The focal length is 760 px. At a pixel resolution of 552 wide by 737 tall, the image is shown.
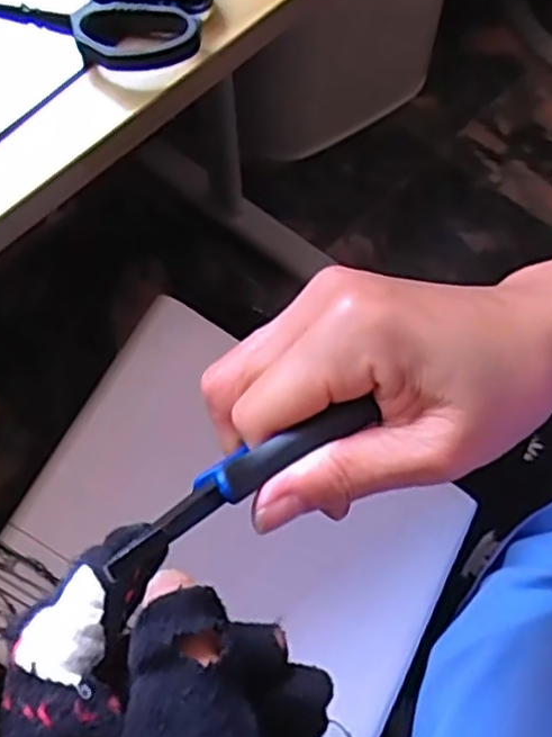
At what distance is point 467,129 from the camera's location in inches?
52.80

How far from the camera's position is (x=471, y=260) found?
1189 mm

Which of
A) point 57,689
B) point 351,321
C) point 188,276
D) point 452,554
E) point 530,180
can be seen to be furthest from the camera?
point 530,180

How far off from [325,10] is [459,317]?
1.053 m

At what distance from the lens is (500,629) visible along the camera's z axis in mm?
382

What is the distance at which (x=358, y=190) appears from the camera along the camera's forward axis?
50.23 inches

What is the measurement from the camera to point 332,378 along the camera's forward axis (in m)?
0.232

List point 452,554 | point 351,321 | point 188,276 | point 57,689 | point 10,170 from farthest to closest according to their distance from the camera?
point 188,276 → point 452,554 → point 10,170 → point 351,321 → point 57,689

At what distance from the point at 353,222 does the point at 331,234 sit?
4.3 cm

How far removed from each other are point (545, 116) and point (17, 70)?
50.02 inches

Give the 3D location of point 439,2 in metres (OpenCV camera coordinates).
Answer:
(0.258, -0.579, 1.199)

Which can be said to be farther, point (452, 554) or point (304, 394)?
point (452, 554)

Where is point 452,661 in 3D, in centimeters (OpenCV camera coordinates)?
(8.9, 14.7, 39.4)

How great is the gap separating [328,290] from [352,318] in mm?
21

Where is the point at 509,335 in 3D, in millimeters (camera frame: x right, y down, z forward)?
(76, -11, 249)

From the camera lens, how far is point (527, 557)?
400 mm

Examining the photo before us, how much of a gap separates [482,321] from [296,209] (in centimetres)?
101.5

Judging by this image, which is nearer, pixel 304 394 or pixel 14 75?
pixel 304 394

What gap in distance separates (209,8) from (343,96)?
1097mm

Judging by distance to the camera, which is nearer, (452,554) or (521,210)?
(452,554)

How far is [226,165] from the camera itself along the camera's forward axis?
3.838 feet

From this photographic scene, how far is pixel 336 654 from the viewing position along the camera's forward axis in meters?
0.398

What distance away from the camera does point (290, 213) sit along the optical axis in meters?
1.227
